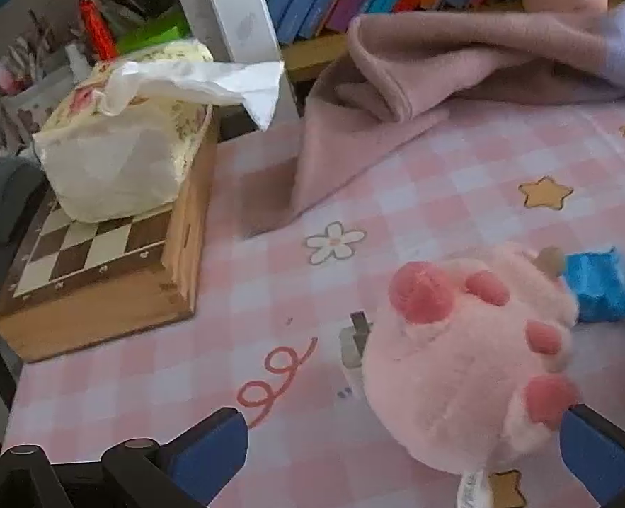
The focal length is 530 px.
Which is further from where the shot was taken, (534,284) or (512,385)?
(534,284)

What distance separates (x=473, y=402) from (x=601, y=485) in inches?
2.96

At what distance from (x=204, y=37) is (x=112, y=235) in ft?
0.80

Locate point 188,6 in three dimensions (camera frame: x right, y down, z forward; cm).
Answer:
(-12.9, -24.2, 47.2)

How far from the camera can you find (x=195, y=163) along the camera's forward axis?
403mm

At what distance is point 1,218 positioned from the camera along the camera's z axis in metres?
0.45

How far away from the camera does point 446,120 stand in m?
0.41

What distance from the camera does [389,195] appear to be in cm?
36.0

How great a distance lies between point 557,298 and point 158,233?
23.0 centimetres

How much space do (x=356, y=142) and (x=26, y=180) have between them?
32.8 cm

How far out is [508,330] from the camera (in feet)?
0.59

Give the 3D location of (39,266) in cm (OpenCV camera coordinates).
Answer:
(-19.5, 0.6, 33.9)

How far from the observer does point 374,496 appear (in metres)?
0.21

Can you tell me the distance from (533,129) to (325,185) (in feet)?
0.55

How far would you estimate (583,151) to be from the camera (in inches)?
13.49

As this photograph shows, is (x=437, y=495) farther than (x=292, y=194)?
No

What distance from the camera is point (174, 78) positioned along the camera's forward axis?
285 mm

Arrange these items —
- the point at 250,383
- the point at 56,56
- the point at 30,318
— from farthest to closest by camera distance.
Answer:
the point at 56,56 > the point at 30,318 > the point at 250,383

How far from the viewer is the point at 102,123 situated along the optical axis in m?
0.29

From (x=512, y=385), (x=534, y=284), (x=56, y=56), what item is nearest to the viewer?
(x=512, y=385)

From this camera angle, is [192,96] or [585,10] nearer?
[192,96]

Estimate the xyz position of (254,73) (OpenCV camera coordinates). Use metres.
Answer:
(-0.041, -0.118, 0.334)

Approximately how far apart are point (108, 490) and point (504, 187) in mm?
312
